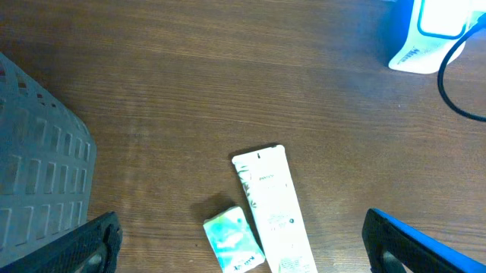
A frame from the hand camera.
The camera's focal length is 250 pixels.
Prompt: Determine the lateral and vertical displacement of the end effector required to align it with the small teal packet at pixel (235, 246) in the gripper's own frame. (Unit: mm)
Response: Move 10 mm to the left and 182 mm down.

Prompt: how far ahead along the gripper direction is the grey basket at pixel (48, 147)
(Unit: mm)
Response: 117 mm ahead.

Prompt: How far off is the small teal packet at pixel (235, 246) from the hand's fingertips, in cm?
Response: 23.0 cm, roughly.

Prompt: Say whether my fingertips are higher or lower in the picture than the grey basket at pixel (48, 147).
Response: The fingertips are lower in the picture.

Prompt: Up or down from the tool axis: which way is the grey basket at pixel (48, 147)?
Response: For pointing at the grey basket at pixel (48, 147), the required vertical shift in the tool frame is down.

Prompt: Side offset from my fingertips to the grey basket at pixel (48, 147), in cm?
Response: 17.2 cm to the left.

